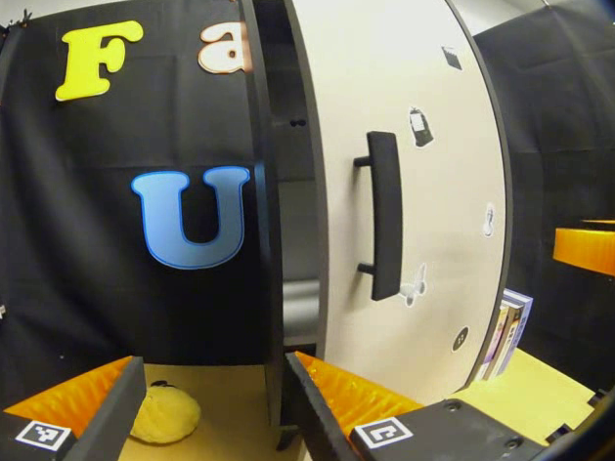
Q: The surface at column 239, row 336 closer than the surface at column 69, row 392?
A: nope
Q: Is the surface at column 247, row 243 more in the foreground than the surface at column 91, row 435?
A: nope
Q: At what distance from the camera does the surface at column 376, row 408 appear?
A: approx. 10.4 centimetres
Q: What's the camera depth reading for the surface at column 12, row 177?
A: approx. 58.0 centimetres
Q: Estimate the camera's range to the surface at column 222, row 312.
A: approx. 84.3 centimetres
